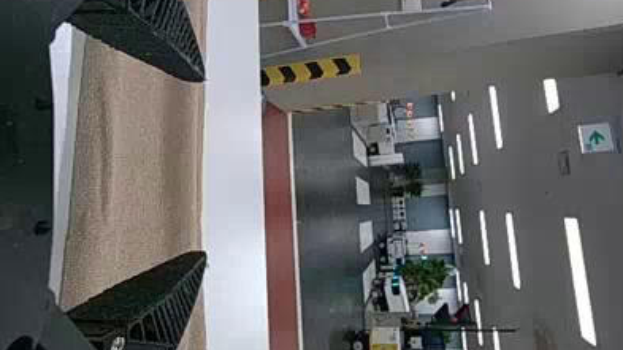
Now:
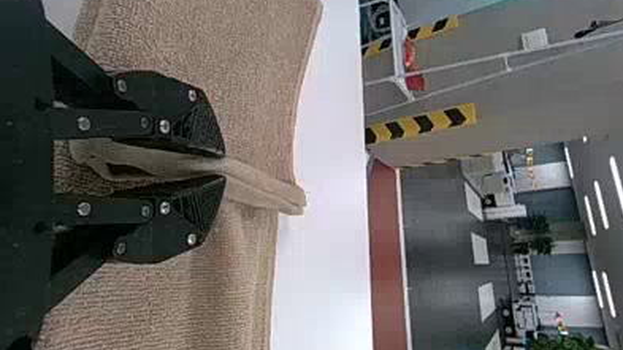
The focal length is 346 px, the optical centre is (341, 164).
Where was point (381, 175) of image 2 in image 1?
[274, 118]
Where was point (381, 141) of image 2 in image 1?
[274, 84]
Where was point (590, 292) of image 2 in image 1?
[446, 225]
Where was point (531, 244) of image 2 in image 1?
[406, 188]
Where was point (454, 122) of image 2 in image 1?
[341, 71]
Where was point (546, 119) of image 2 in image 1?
[416, 74]
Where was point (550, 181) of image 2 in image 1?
[425, 133]
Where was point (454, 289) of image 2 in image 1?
[338, 224]
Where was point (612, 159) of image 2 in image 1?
[470, 115]
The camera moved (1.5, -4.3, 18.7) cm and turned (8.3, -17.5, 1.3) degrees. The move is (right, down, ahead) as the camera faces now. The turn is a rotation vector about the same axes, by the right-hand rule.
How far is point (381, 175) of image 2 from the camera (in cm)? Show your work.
Match in image 1: (274, 118)
Lens distortion: small
With the camera's turn undone = (274, 118) rotated by (-8.3, 17.5, -1.3) degrees = (381, 169)
Shift in y = 169 - 175 = -6 px, too small to triangulate
Estimated depth ≈ 282.3 cm
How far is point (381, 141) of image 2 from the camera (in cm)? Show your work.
Match in image 1: (274, 84)
Lens distortion: small
With the camera's turn undone = (274, 84) rotated by (-8.3, 17.5, -1.3) degrees = (380, 137)
Shift in y = 137 - 141 = -4 px, too small to triangulate
Estimated depth ≈ 230.7 cm
